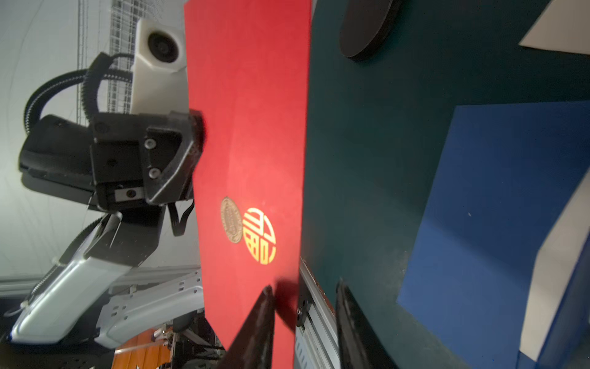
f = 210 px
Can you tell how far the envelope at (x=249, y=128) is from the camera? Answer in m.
0.101 m
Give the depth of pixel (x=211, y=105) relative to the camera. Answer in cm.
12.3 cm
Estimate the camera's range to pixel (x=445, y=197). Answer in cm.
21.5 cm
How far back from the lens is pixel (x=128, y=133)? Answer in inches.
6.0 in
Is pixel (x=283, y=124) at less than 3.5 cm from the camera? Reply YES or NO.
NO
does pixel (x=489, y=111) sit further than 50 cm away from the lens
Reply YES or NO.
NO
